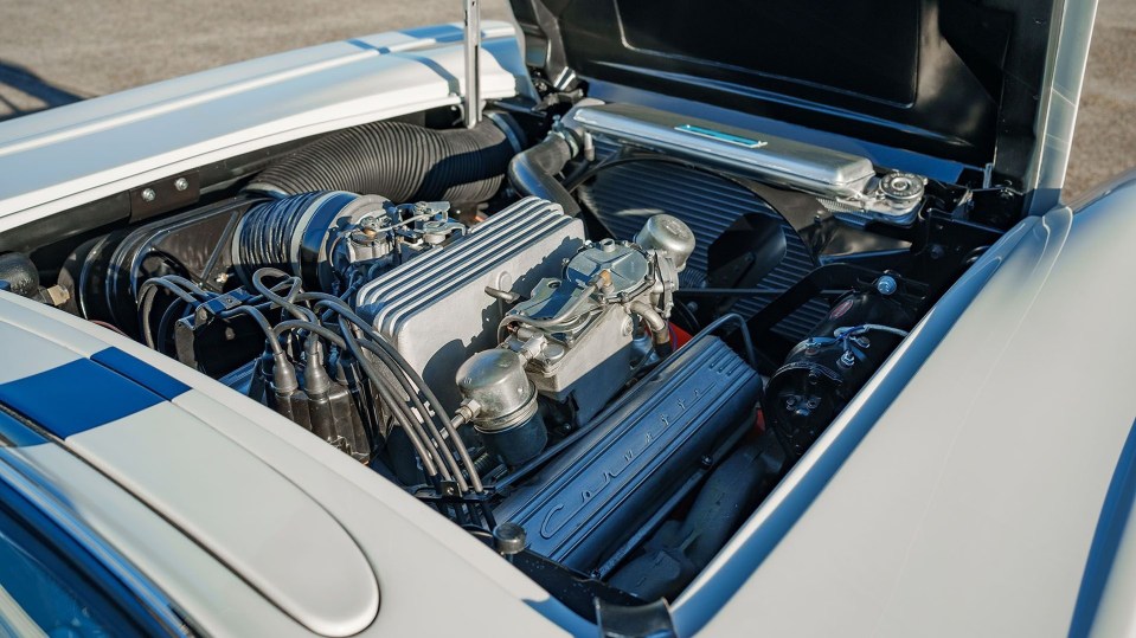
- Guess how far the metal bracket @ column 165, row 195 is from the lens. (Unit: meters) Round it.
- Estimated at 1.92 meters.
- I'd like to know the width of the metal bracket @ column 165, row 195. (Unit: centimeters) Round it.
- I'd put it at 4 centimeters.
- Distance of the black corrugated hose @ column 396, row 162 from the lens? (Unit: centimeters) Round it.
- It's 210 centimeters away.
